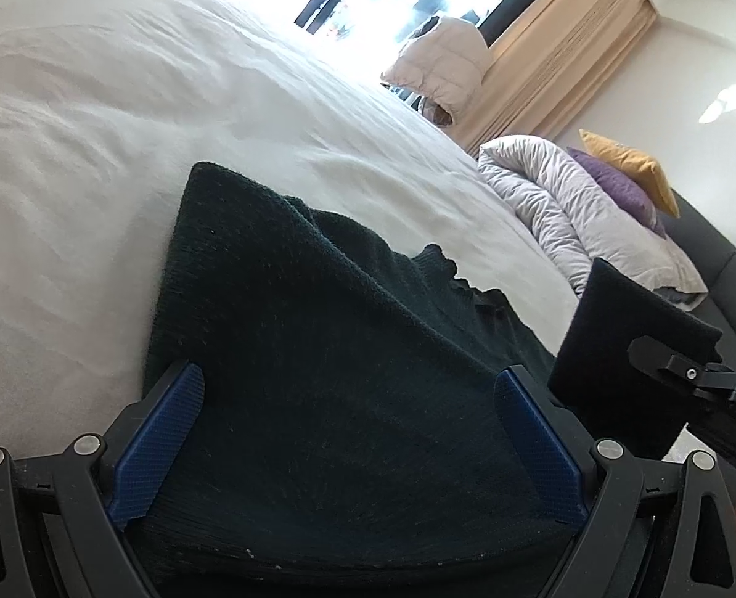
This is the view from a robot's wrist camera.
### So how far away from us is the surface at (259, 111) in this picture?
about 11.4 inches

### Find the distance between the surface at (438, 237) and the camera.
about 15.3 inches

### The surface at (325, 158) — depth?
about 12.6 inches

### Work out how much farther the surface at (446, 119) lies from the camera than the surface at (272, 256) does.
about 73.1 inches

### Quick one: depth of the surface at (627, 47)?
about 69.2 inches

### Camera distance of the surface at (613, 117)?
about 75.4 inches

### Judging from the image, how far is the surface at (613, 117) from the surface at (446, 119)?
about 46.8 inches

